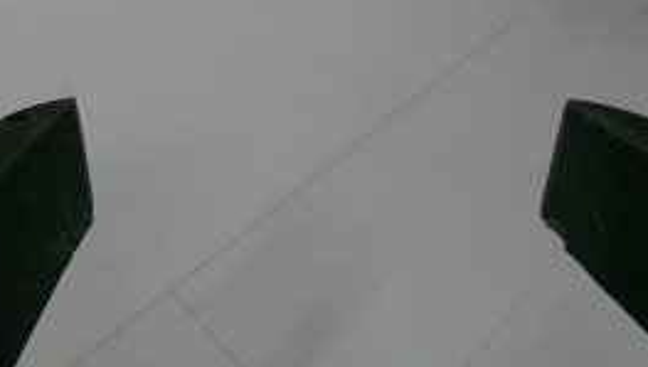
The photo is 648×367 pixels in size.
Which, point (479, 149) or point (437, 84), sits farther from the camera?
point (437, 84)

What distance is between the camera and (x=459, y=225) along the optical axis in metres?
0.229

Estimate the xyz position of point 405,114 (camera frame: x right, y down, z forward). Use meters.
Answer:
(0.039, -0.034, 0.264)

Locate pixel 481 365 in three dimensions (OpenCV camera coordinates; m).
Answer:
(0.055, 0.064, 0.194)

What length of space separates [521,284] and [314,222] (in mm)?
85

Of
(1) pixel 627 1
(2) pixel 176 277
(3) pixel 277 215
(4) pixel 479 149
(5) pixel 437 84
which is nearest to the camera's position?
(2) pixel 176 277

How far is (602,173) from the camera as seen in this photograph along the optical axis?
3.44 inches

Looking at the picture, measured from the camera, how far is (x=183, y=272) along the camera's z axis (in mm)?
195

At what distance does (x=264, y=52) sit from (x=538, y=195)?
0.485ft

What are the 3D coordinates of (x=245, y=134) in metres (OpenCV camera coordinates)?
(-0.036, -0.022, 0.239)

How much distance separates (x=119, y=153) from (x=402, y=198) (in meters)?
0.123

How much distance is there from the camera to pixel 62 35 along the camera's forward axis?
25.9 centimetres

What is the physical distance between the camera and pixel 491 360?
7.72 inches

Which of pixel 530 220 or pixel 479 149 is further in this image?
pixel 479 149

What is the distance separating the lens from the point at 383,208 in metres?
0.228

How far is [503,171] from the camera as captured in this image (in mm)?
252

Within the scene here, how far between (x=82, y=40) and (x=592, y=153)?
0.807ft

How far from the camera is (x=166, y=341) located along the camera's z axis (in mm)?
179

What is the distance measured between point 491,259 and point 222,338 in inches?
4.39

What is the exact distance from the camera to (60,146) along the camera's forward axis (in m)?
0.084

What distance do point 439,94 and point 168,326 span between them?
0.570ft

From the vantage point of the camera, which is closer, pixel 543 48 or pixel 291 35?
pixel 291 35

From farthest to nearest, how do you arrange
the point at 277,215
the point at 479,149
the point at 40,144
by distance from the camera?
1. the point at 479,149
2. the point at 277,215
3. the point at 40,144
